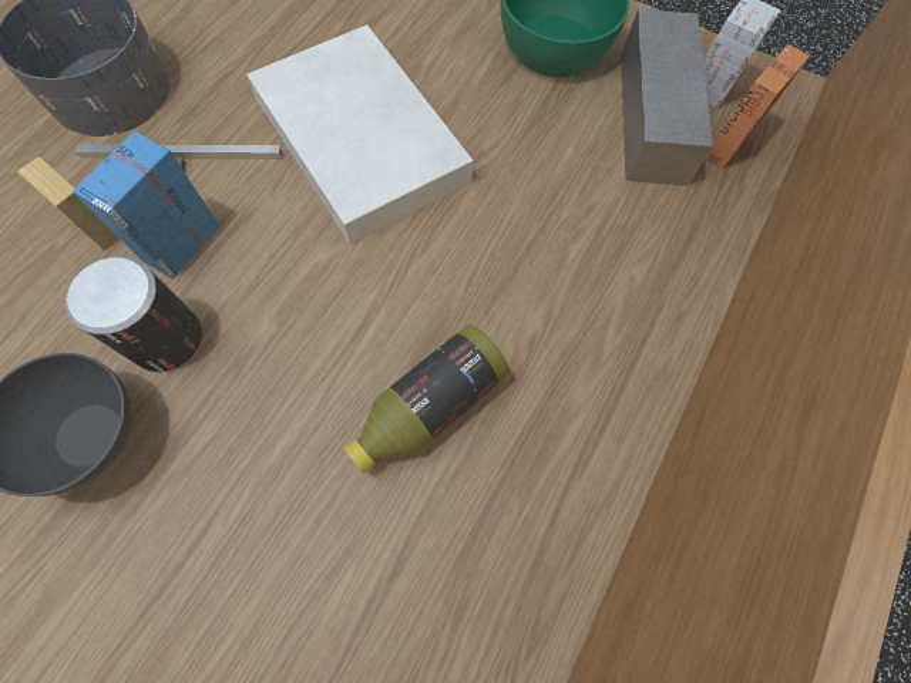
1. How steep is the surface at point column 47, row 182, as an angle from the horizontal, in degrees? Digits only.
0
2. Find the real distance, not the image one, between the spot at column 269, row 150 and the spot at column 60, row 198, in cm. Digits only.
21.9
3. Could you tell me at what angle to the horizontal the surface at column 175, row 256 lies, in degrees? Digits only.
90
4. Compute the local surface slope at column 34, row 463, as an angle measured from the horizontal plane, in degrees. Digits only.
52
